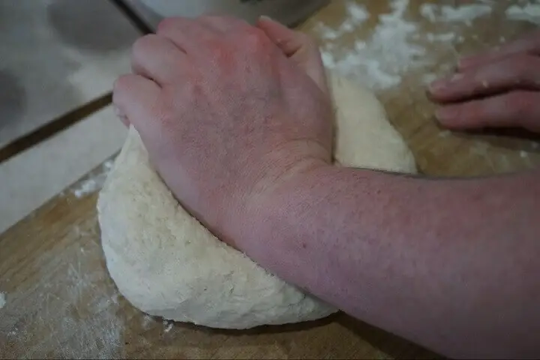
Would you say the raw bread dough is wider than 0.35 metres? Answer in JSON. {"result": false}
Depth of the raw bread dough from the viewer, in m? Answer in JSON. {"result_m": 0.509}
